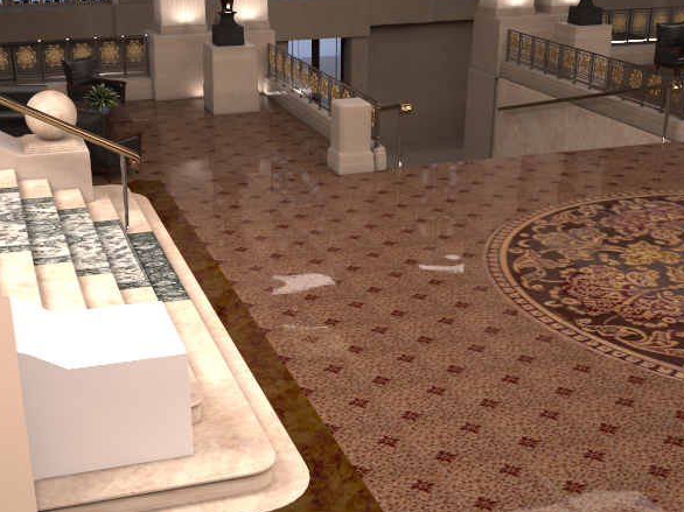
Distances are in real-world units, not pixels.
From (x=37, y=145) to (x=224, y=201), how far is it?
2143 millimetres

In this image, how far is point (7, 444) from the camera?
447cm

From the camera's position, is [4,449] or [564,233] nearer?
[4,449]

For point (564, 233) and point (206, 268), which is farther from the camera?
point (564, 233)

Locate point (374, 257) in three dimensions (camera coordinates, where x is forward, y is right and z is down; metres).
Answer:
(9.61, 0.29, 0.02)

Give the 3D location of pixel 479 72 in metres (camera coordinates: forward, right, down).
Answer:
(18.65, 2.41, -3.22)

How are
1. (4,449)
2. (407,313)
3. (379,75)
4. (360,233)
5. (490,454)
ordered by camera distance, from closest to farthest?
1. (4,449)
2. (490,454)
3. (407,313)
4. (360,233)
5. (379,75)

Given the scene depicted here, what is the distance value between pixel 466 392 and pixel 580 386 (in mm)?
807

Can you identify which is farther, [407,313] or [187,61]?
[187,61]

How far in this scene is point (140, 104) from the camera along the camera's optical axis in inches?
631

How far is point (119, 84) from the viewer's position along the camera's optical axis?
49.7 feet

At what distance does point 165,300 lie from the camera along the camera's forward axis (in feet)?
26.9

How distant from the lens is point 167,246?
387 inches

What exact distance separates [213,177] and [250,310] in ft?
13.3

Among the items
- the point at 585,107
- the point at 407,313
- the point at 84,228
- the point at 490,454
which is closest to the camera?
the point at 490,454

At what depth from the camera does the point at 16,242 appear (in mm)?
7828

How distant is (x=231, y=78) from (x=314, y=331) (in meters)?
8.05

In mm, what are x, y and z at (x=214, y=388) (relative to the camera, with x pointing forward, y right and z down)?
(6757, -849, 884)

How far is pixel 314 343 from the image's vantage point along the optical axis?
780 cm

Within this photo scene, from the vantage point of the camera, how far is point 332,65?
81.0 feet

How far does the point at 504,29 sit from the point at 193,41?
5383 millimetres

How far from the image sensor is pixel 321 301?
859cm

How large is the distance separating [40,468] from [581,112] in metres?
11.9
